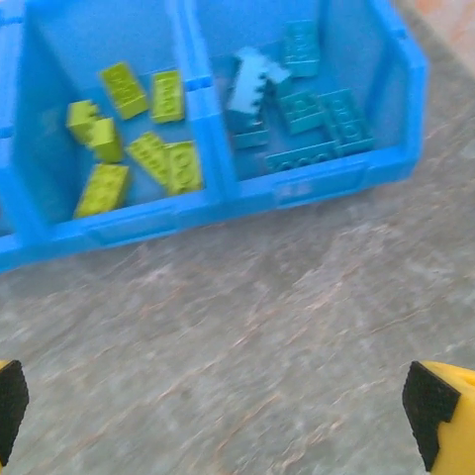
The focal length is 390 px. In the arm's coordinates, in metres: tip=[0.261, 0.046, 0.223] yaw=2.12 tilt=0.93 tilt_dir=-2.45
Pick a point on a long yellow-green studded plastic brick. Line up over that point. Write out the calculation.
Long yellow-green studded plastic brick: pixel (126, 93)
Spot straight below the gripper: (266, 409)
Gap right in the image ≈ -0.128 m
Gap up in the image ≈ 0.306 m
Image right, in the arm's axes = (cos(yaw), sin(yaw)) = (cos(2.12), sin(2.12)) = (-0.522, 0.853)
Image up, in the arm's axes = (-sin(yaw), cos(yaw)) = (-0.853, -0.522)
Move = gap right · image right + gap up · image up = -0.128 · (-0.522, 0.853) + 0.306 · (-0.853, -0.522) = (-0.194, -0.269) m
Goal = tip + move = (0.261, 0.046) + (-0.194, -0.269) = (0.067, -0.223) m
Length of the move = √((-0.194)² + (-0.269)²) = 0.332 m
Lined up before moving (within 0.02 m)? 0.332 ≥ 0.02, so no
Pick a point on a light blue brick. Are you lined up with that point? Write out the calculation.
Light blue brick: pixel (302, 51)
Spot straight below the gripper: (266, 409)
Gap right in the image ≈ 0.059 m
Gap up in the image ≈ 0.336 m
Image right, in the arm's axes = (cos(yaw), sin(yaw)) = (cos(2.12), sin(2.12)) = (-0.522, 0.853)
Image up, in the arm's axes = (-sin(yaw), cos(yaw)) = (-0.853, -0.522)
Move = gap right · image right + gap up · image up = 0.059 · (-0.522, 0.853) + 0.336 · (-0.853, -0.522) = (-0.317, -0.125) m
Goal = tip + move = (0.261, 0.046) + (-0.317, -0.125) = (-0.056, -0.079) m
Length of the move = √((-0.317)² + (-0.125)²) = 0.341 m
Lined up (within 0.02 m)? 0.341 ≥ 0.02, so no
